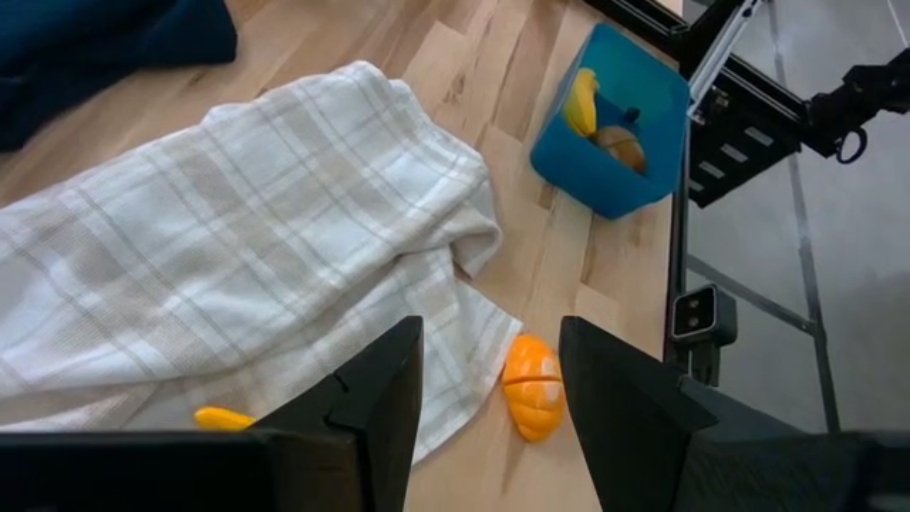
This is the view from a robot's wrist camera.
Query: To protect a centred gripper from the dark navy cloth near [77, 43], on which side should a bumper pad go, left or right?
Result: left
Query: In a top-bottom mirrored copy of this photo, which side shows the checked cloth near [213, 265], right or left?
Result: left
